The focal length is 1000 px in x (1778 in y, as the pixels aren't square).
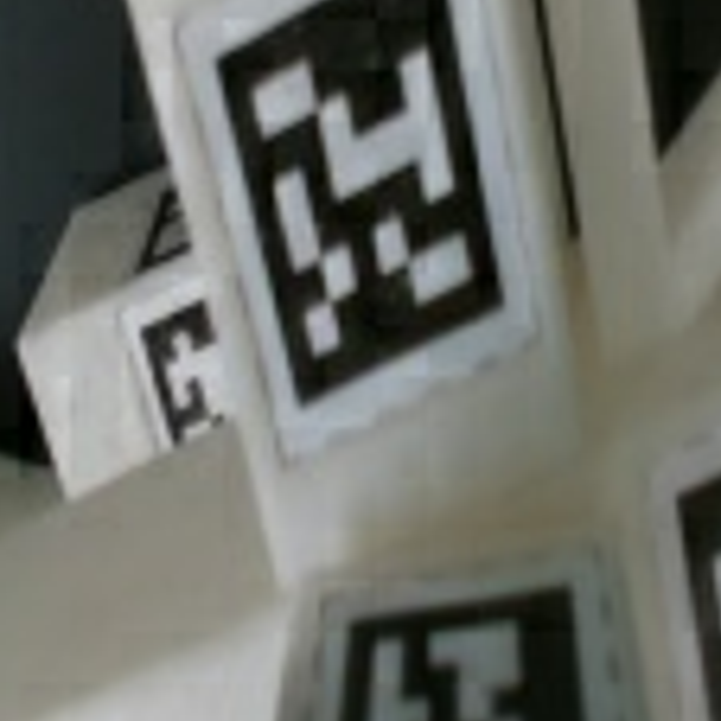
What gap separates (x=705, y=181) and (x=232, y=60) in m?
0.048

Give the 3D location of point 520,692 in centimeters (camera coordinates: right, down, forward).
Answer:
(1.2, 1.4, 7.4)

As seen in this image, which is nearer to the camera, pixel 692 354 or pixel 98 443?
pixel 692 354

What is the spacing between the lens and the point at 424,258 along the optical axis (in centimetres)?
9.3

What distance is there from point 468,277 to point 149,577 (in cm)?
4.5

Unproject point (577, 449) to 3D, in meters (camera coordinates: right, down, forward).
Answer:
(0.021, 0.005, 0.097)

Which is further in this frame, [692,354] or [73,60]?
[73,60]

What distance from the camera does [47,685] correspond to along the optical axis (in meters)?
0.114

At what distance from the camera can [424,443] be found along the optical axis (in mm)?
98

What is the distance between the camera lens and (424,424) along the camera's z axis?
98mm

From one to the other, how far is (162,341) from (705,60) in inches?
4.00

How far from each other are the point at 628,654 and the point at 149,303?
0.393 ft

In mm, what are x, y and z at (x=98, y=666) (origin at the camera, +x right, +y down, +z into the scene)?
(-28, 19, 111)

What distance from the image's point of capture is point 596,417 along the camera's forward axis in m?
0.098

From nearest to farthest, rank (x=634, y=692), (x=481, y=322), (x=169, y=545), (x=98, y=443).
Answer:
(x=634, y=692) < (x=481, y=322) < (x=169, y=545) < (x=98, y=443)

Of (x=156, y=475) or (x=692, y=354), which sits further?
(x=156, y=475)

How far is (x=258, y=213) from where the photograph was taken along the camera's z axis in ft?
0.308

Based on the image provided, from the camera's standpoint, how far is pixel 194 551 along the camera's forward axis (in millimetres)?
116

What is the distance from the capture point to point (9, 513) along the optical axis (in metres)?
0.203

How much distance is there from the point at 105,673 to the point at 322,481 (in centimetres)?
2.8

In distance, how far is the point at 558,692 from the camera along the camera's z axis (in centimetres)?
7.3

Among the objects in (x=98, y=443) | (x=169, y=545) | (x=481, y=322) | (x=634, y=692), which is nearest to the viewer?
(x=634, y=692)

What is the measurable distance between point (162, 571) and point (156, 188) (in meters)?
0.085
